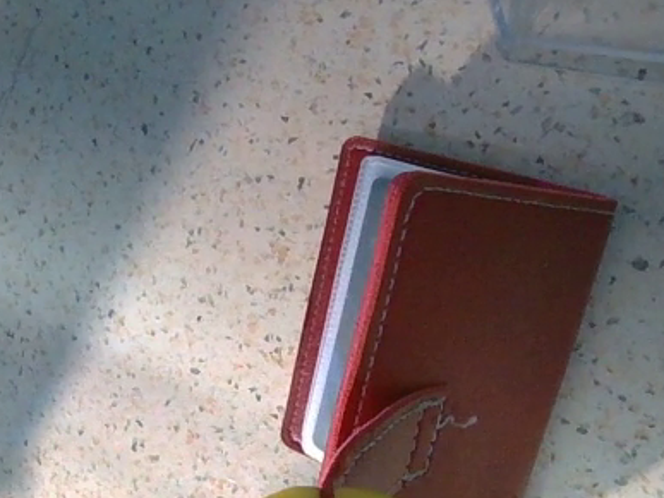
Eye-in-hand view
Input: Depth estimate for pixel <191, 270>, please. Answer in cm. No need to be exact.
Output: 25cm
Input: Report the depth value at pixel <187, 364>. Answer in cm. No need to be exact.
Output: 25cm
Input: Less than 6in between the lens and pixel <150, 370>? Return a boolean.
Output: false
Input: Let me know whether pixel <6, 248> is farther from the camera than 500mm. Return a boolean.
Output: false
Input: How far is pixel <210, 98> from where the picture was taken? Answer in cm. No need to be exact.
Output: 24cm
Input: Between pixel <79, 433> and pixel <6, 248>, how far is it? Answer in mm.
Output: 90mm
